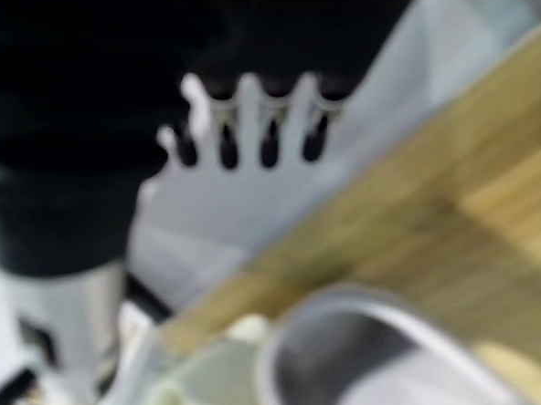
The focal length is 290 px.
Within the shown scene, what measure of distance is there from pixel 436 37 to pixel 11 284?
247mm

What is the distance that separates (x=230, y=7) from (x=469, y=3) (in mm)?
191

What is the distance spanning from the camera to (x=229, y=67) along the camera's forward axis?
0.082 metres

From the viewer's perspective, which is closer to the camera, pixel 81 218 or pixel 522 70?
pixel 81 218

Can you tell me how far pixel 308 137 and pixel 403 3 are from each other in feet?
0.254

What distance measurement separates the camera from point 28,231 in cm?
6.5

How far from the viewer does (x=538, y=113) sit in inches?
7.44

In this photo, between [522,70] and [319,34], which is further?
[522,70]

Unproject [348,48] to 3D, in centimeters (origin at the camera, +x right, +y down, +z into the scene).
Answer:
(2.2, -4.3, 8.4)

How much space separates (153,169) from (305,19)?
0.167 feet

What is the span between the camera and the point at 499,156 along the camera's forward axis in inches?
7.86

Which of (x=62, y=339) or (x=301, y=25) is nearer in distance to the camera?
(x=301, y=25)

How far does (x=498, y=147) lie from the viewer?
19.9cm

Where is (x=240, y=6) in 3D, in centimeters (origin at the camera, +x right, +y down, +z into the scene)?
(-0.7, -4.3, 6.4)

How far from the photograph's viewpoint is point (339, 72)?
0.086 m

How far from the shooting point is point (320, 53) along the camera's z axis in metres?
0.083

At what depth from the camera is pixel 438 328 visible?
15.2cm

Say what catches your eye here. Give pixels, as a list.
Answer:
- grey slipper [342,362]
